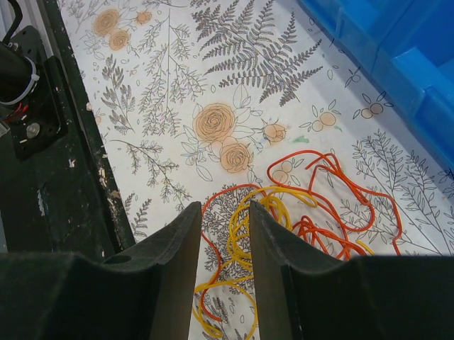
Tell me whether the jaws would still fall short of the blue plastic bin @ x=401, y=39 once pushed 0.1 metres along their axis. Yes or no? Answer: No.
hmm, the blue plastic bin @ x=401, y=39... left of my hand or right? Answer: Right.
